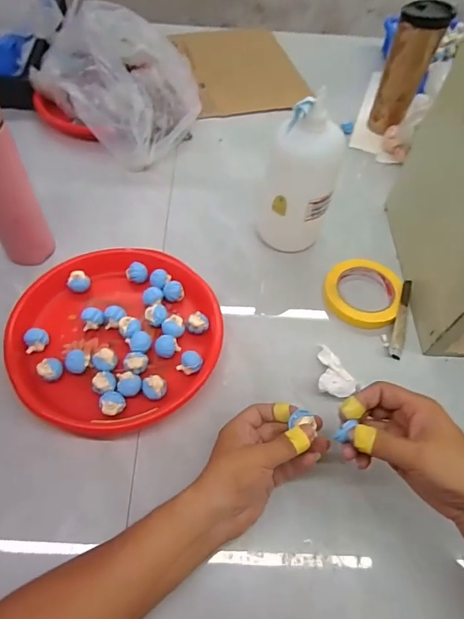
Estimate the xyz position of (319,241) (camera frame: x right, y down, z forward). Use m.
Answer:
(0.133, -0.103, 0.643)

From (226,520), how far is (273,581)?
94 mm

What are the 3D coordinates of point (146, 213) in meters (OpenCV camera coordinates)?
(-0.138, -0.153, 0.666)

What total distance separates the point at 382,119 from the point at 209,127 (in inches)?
12.52

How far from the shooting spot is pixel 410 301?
1.916 feet

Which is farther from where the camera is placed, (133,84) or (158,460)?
(133,84)

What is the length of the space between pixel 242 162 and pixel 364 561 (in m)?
0.618

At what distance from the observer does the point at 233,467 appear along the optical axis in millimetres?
371

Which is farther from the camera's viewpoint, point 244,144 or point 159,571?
point 244,144

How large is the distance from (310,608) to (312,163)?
0.491 metres

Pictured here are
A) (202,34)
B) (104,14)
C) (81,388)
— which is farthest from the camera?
(202,34)

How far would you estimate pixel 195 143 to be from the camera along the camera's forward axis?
755 millimetres

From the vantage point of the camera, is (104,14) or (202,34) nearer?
(104,14)

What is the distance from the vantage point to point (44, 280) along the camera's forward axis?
20.61 inches

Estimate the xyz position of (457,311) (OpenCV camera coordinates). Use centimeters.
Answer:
(25.3, 0.3, 47.3)

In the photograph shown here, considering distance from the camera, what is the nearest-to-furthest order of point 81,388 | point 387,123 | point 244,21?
point 81,388
point 387,123
point 244,21

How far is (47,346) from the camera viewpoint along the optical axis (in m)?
0.500

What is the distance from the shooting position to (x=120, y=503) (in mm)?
415

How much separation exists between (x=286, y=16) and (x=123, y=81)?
5.165 feet

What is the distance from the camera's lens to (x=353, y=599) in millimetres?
381

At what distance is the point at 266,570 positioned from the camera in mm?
392

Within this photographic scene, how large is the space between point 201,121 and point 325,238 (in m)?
0.344

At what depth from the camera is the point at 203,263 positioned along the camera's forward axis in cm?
60.0
